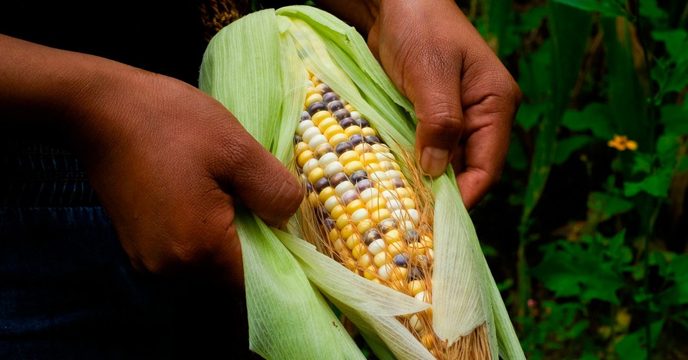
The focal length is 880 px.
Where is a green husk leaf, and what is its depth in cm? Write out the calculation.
Position in the image: (349, 281)
Opposite edges: (273, 230), (421, 310)
Size in pixels = sqrt((421 - 273)^2 + (310 - 230)^2) = 168 px
Real size: about 8.5 cm
Depth = focal length * real size / size in pixels = 880 * 8.5 / 168 = 44.5 cm
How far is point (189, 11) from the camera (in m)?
0.521
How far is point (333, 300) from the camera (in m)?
0.456
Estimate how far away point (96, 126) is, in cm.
41.5
